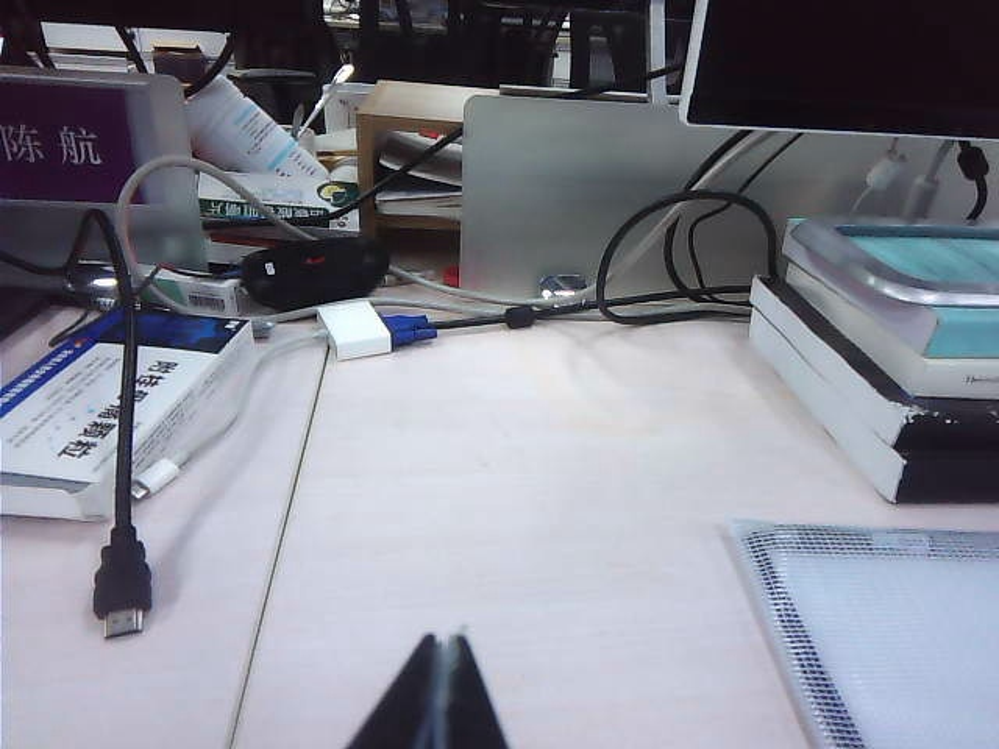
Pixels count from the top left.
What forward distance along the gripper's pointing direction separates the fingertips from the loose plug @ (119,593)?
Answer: 0.139 m
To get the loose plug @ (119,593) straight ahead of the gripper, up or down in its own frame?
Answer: down
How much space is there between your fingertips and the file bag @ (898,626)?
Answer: 0.285 m
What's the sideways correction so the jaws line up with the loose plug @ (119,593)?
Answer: left: 0.148 m
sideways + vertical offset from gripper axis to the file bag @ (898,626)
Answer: right: 0.174 m, down: 0.164 m
